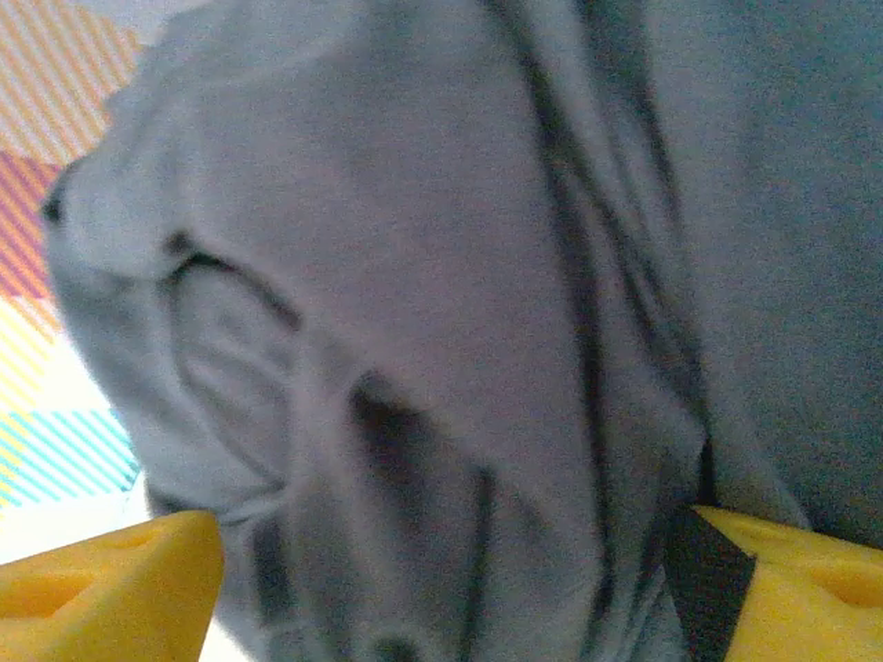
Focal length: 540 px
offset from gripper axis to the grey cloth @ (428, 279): left: 0.3 centimetres, then up: 4.3 centimetres
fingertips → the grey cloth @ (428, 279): 4.4 centimetres
